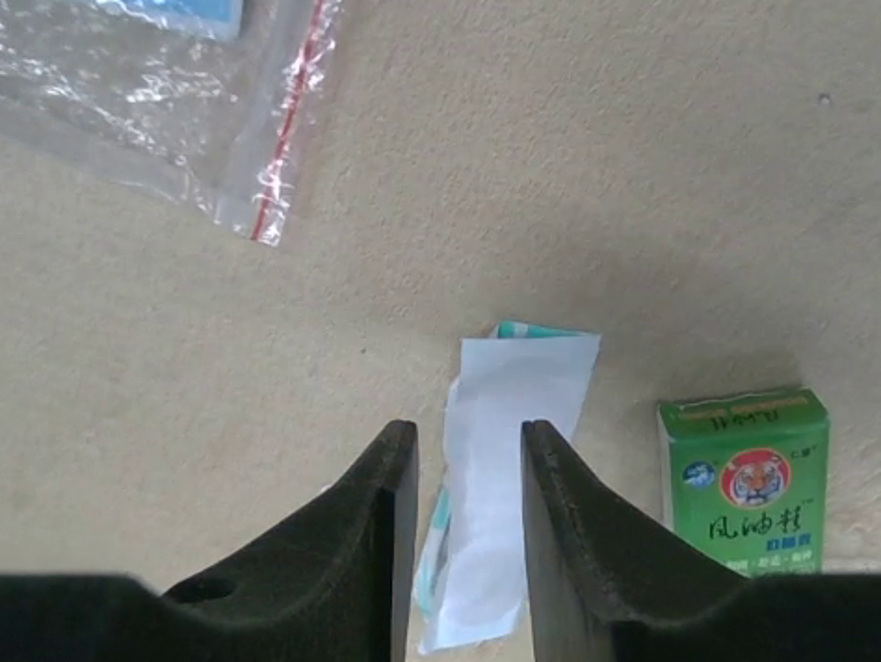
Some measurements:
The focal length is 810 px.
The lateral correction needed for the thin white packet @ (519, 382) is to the right.
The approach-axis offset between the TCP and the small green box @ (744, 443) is 0.4 inches.
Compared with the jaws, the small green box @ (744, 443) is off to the right.
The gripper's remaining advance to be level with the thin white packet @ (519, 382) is 1.0 inches.
